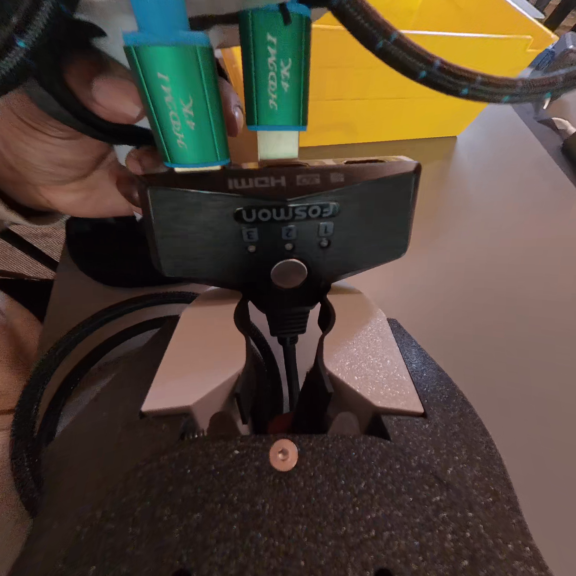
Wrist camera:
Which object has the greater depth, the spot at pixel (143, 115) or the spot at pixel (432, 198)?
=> The spot at pixel (432, 198)
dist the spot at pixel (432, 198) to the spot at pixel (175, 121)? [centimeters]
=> About 28.1 centimetres
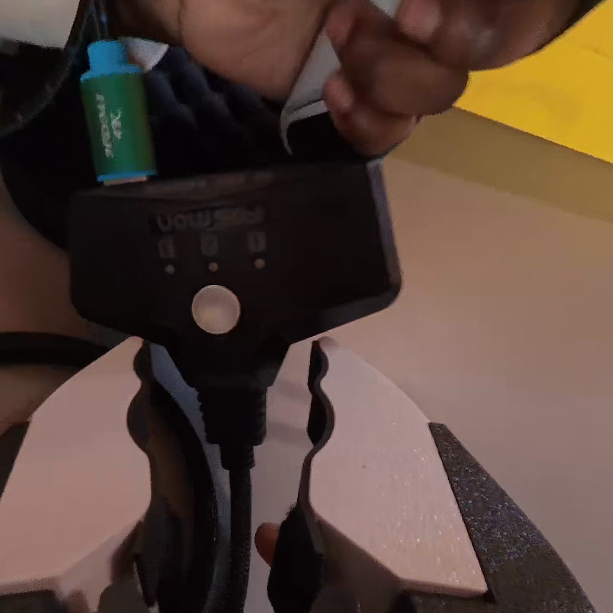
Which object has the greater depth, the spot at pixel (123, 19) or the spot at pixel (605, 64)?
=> The spot at pixel (605, 64)
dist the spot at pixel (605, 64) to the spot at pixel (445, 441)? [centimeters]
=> About 22.9 centimetres
